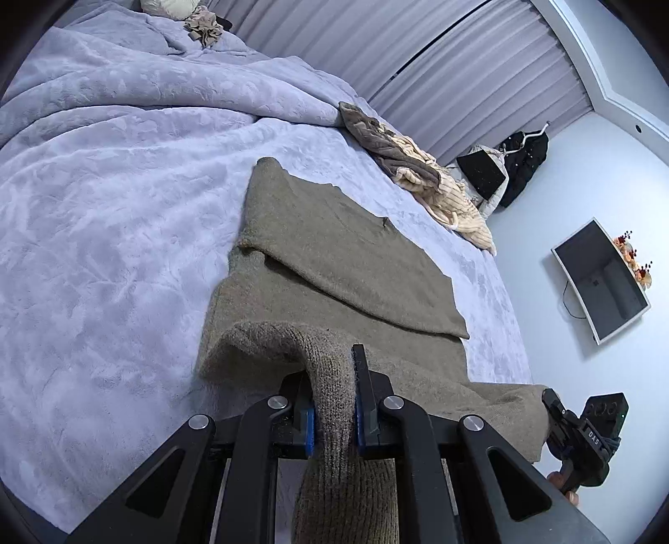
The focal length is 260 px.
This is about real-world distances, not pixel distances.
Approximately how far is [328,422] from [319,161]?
49.8cm

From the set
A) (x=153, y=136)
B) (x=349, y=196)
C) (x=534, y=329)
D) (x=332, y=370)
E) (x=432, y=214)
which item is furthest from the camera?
(x=534, y=329)

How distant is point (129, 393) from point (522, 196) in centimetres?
242.9

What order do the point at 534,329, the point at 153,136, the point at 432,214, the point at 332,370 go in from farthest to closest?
the point at 534,329 → the point at 432,214 → the point at 153,136 → the point at 332,370

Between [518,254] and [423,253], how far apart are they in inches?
60.93

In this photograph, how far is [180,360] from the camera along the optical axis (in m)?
0.162

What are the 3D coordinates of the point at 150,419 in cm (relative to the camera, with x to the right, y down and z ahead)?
(-12.6, 9.1, 12.2)

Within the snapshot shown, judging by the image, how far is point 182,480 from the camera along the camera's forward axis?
4.2 centimetres

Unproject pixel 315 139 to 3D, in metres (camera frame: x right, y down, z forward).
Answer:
(-0.049, -0.338, 0.532)

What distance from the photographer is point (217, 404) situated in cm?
16.2

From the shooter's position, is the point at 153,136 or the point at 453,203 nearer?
the point at 153,136

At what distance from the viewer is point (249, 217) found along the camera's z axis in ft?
0.887

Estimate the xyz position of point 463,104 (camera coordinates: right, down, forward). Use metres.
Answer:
(0.957, -1.356, 1.419)

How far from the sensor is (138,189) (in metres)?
0.203

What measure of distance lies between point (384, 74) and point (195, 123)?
165.9 centimetres

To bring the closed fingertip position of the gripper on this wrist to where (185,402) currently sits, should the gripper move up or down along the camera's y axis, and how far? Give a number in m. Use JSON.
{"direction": "down", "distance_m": 0.049}

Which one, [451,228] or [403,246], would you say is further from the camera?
[451,228]

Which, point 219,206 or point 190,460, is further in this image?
point 219,206

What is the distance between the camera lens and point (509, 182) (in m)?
1.636

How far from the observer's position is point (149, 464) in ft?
0.144

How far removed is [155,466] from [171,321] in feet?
0.501

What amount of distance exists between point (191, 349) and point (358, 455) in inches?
6.08

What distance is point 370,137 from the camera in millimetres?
663

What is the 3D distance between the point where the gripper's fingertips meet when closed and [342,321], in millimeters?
160

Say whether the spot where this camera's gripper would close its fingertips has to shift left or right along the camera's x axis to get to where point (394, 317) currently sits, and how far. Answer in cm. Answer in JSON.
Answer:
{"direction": "right", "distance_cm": 8.1}

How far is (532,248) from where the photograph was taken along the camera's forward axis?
1457mm

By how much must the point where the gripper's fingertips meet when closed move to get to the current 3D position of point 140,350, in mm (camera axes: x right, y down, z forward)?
(-142, 12, 12)
